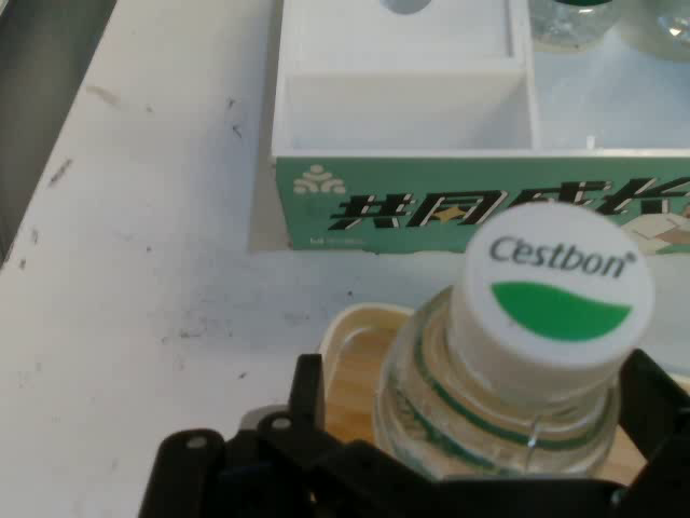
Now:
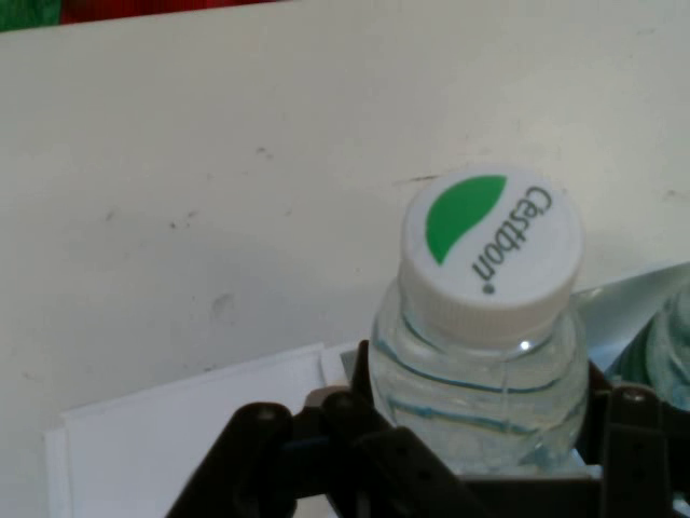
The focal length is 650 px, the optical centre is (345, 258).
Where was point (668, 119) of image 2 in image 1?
out of view
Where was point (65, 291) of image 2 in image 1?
out of view
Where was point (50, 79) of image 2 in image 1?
out of view
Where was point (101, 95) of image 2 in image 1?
out of view
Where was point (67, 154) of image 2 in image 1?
out of view
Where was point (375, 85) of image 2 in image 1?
out of view
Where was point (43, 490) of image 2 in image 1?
out of view
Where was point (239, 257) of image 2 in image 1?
out of view
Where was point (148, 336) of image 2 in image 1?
out of view
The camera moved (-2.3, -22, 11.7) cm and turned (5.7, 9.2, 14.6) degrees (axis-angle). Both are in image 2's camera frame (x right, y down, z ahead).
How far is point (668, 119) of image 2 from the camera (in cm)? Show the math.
Same point in image 1: out of view, so can't triangulate
Estimated depth: about 40.3 cm
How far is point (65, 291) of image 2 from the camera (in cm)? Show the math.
Same point in image 1: out of view, so can't triangulate
Estimated depth: about 35.8 cm
